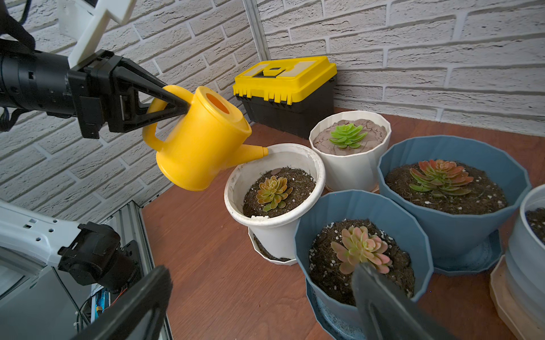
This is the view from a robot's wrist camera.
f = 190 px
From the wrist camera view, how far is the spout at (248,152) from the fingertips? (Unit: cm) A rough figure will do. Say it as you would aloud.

Twenty-five centimetres

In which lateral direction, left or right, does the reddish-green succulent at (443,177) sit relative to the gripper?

Right

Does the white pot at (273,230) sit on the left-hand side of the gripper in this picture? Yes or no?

No

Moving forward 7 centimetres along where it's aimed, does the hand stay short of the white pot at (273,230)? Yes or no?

Yes

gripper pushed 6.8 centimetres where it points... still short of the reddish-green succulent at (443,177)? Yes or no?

Yes

